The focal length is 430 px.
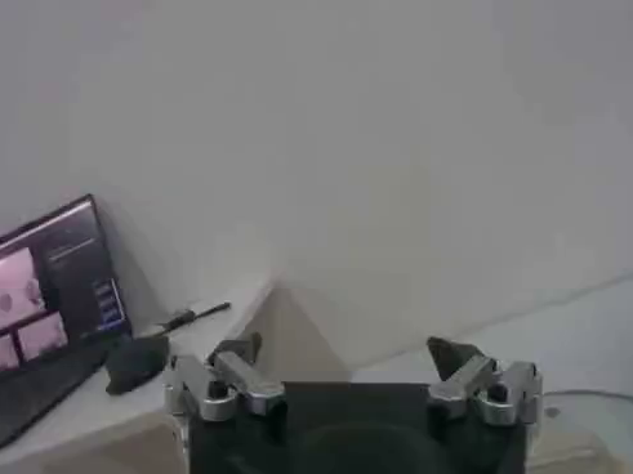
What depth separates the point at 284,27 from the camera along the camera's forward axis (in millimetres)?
604

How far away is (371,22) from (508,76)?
20.1 centimetres

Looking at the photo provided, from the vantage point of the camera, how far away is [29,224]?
0.746 m

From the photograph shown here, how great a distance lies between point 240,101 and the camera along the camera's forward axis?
643 millimetres

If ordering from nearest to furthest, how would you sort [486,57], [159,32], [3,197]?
1. [486,57]
2. [159,32]
3. [3,197]

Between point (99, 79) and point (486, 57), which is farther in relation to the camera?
point (99, 79)

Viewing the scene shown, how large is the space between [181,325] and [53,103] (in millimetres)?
421

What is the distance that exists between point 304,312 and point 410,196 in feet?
0.860

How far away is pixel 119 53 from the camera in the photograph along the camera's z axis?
656 mm

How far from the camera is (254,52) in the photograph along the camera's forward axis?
62.0 centimetres

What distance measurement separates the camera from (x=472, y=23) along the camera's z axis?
1.838 ft

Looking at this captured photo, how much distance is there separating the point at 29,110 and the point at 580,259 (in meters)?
0.903

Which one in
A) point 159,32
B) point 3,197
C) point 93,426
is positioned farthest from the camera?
point 3,197

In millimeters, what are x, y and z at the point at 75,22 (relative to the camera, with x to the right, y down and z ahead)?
(-369, -329, 655)

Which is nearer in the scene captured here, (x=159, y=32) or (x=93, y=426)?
(x=93, y=426)

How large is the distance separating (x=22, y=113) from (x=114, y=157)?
6.76 inches

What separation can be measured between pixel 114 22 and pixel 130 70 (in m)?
0.071

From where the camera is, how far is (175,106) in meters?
0.662

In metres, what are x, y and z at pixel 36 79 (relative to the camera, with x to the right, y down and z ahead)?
(-0.451, -0.255, 0.689)

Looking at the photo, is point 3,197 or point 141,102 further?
point 3,197

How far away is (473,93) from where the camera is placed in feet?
1.914

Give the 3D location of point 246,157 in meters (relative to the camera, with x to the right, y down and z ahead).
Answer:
(-0.108, -0.123, 0.665)

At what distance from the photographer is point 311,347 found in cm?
73.8
